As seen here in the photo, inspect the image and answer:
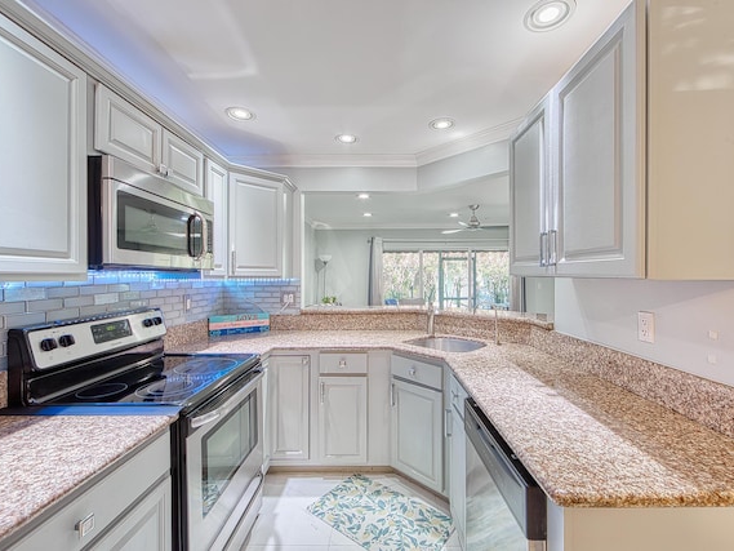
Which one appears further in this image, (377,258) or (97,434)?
(377,258)

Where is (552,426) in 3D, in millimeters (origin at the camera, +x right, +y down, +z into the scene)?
(561, 455, 1051)

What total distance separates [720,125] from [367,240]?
20.0 ft

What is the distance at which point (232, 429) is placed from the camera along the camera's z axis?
1.67 meters

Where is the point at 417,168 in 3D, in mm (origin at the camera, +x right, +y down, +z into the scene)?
(432, -912, 2989)

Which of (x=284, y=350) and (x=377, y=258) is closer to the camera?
(x=284, y=350)

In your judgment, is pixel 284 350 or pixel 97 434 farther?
pixel 284 350

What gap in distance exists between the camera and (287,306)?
9.80 ft

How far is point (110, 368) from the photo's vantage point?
5.22 ft

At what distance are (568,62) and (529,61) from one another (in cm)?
19

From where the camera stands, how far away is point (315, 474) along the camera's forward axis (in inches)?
94.8

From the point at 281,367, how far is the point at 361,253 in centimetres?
473

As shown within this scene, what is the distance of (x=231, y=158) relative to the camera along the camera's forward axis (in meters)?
2.95

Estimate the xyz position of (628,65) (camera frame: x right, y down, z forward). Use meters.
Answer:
(0.69, -0.56, 0.92)

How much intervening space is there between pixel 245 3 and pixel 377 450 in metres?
2.46

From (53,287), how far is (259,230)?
128 cm

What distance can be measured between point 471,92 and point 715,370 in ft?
5.34

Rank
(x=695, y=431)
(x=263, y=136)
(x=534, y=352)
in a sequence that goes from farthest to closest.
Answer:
(x=263, y=136) > (x=534, y=352) > (x=695, y=431)

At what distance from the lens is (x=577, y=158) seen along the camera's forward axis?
3.77 feet

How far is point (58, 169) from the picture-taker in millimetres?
1166

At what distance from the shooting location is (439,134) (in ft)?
8.16

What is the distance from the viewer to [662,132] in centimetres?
89

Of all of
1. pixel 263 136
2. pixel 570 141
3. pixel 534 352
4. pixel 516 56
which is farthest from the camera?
pixel 263 136
